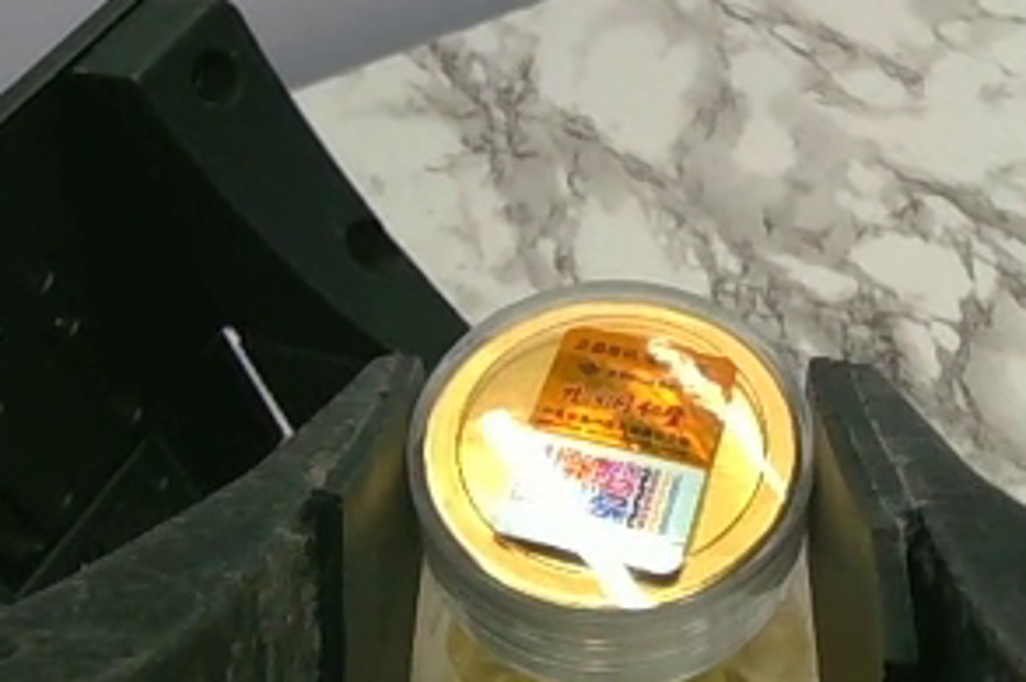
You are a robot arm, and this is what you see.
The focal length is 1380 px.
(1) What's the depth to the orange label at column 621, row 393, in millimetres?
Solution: 136 millimetres.
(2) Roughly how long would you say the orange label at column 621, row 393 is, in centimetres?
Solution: 1.7 centimetres.
